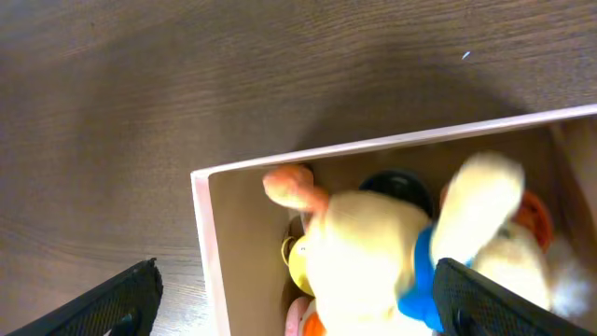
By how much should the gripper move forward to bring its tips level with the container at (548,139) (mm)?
~98 mm.
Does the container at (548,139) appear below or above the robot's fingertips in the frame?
Above.
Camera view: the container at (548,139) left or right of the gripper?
Right.
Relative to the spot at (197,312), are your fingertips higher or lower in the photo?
Higher.
